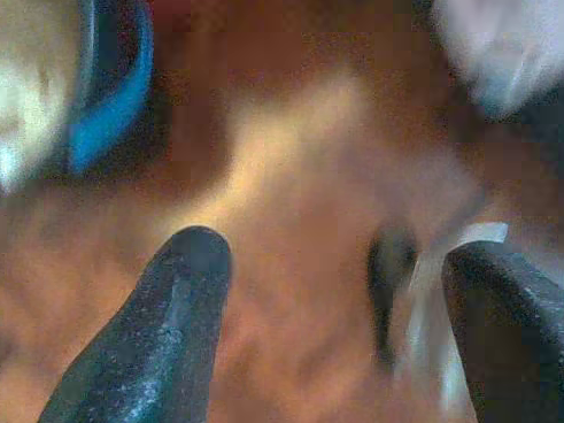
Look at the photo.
Measure the wooden floor at (278, 339) to the surface at (205, 328), straight line.
~58.1 cm

Measure how far the surface at (255, 397) and the surface at (561, 16) are from each other.
~55.2 cm

Work out how far the surface at (182, 336) is from the surface at (277, 135).
~59.5 cm

Measure the surface at (319, 333) to the surface at (460, 258), straight line.
~55.1 cm

Checking: how far is the wooden floor at (278, 339) from my camera right now?
~63.1 cm

Could you estimate how far the surface at (182, 336) is from the camera?
~6.5 cm

Please tell me the depth of the surface at (319, 333) as seen from the camera.
~62.5 cm

Give me the depth of the surface at (561, 16).
~28.9 cm

